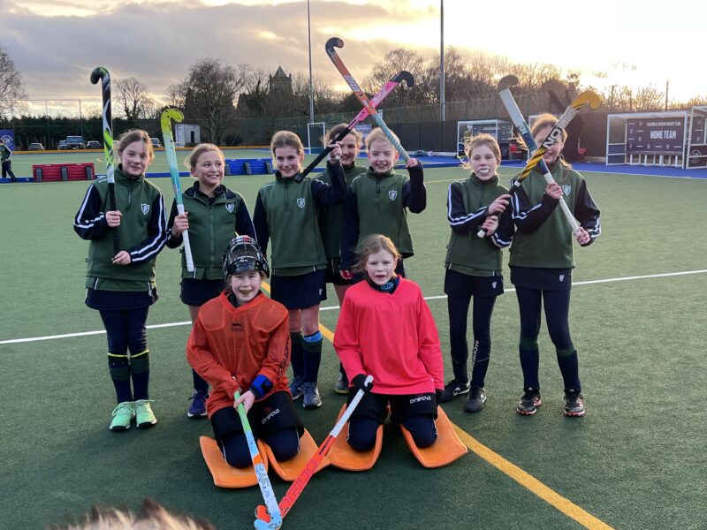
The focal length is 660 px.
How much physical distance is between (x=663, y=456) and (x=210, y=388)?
9.18 ft

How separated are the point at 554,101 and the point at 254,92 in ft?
139

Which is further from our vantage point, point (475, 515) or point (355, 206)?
point (355, 206)

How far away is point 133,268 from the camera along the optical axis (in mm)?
4109

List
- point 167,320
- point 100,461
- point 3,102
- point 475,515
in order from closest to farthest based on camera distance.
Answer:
1. point 475,515
2. point 100,461
3. point 167,320
4. point 3,102

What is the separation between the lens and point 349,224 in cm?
454

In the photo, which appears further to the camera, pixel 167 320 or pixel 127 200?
pixel 167 320

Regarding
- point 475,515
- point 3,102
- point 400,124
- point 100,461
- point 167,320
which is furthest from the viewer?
point 3,102

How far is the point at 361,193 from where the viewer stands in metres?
4.50

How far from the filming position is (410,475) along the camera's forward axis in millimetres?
3451

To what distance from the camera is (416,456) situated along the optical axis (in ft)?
11.6

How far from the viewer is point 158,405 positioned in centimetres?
439

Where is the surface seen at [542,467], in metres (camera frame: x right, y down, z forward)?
(0.98, 1.06, 3.46)

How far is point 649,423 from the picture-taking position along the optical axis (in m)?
3.91

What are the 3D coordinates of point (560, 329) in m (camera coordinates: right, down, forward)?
(1.26, 0.40, 4.05)

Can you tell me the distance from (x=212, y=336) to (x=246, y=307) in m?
0.25

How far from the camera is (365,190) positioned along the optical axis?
177 inches

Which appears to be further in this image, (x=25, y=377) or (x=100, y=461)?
(x=25, y=377)

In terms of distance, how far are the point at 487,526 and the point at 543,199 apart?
6.23 feet

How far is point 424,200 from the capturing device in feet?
14.7

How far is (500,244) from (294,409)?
1629mm

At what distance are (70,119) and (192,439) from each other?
5863cm

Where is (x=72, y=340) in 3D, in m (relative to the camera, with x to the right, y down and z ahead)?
(-2.38, 0.64, 5.64)
